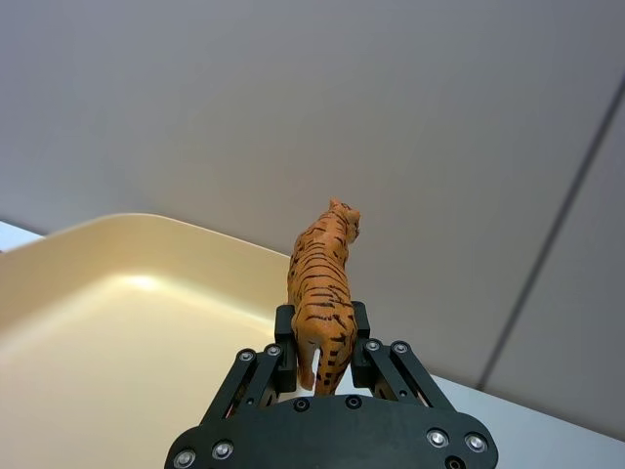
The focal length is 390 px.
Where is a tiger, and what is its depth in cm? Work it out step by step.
Location: (324, 283)
Opposite edges: (287, 296), (351, 298)
Apparent size = √((351 - 287)² + (298 - 296)²) = 64 px
Physical size ≈ 2.8 cm
Depth = focal length · physical size / apparent size = 390 · 2.8 / 64 = 17.1 cm
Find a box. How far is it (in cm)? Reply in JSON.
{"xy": [118, 294], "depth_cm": 41.3}
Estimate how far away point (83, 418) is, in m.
0.289
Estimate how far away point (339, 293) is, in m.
0.162
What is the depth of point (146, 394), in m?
0.317
